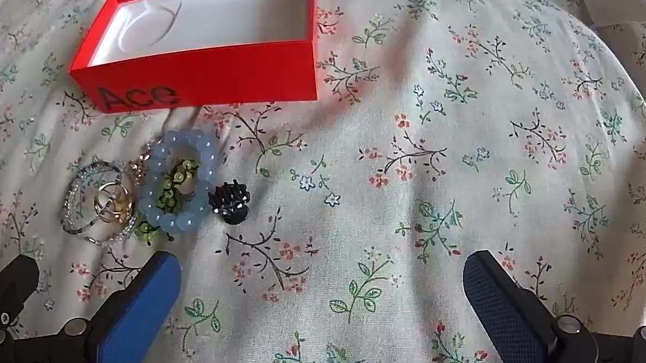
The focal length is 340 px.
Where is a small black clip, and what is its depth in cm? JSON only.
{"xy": [231, 199], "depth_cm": 18.3}
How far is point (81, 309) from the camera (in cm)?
15.9
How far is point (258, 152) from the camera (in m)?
0.211
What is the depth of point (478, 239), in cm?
19.0
